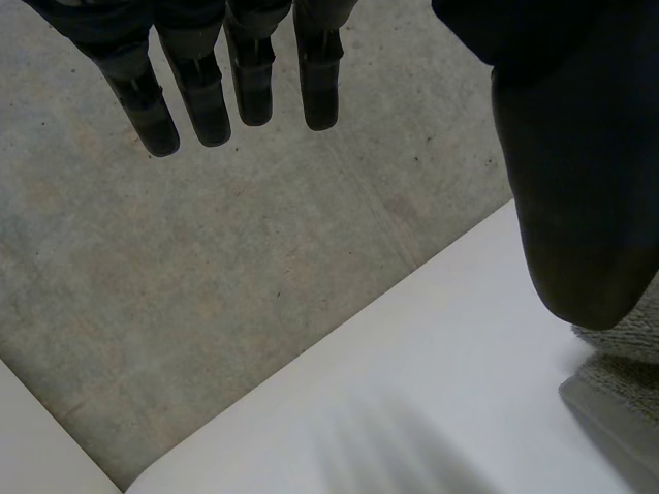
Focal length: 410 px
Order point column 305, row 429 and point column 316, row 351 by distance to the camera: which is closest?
point column 305, row 429
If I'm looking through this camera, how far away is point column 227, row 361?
62.4 cm
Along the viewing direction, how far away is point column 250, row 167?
61.0 cm
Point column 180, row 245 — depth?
59.8 cm
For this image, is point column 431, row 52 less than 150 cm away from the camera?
yes
